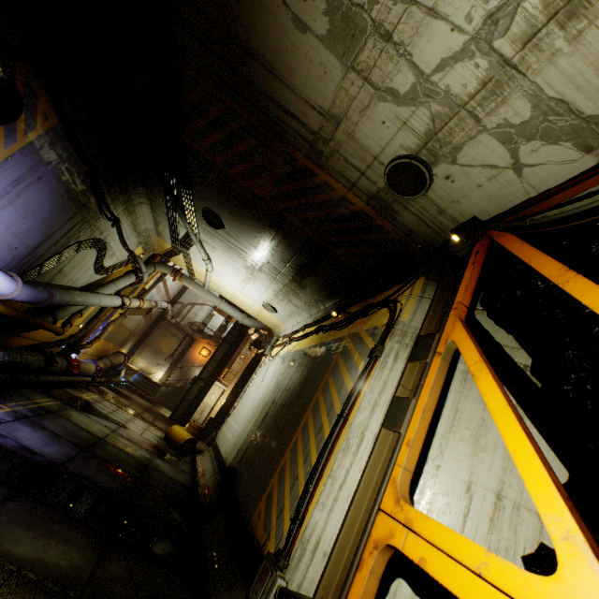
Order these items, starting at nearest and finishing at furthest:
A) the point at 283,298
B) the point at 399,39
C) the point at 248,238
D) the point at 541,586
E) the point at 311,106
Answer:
1. the point at 541,586
2. the point at 399,39
3. the point at 311,106
4. the point at 248,238
5. the point at 283,298

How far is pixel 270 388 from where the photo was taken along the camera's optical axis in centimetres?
1107

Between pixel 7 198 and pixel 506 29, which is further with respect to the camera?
pixel 7 198

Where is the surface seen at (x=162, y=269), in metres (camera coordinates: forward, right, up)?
(16.17, -7.40, 1.64)

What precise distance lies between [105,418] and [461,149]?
13005 mm

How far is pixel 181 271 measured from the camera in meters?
16.7

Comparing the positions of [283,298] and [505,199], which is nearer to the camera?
[505,199]

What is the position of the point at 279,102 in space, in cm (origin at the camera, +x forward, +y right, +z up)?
(530, -36, 349)

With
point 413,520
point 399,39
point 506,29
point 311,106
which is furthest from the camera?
point 311,106

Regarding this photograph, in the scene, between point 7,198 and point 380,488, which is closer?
point 380,488

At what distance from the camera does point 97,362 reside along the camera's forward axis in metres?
16.1

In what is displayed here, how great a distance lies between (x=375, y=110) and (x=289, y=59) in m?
1.55

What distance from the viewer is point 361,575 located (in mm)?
3076

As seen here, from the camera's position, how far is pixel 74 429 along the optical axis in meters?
8.09

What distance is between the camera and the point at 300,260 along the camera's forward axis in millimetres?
9359

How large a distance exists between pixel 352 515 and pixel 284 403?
4.92 meters

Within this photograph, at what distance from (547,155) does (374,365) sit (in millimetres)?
3919

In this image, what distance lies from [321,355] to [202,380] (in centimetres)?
1451

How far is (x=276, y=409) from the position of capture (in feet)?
29.1

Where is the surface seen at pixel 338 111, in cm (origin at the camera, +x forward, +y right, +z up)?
(490, 64, 307)

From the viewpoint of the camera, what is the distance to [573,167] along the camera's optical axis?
12.9 feet

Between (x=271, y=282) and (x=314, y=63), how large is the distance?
800 centimetres

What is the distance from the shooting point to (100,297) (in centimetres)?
1116
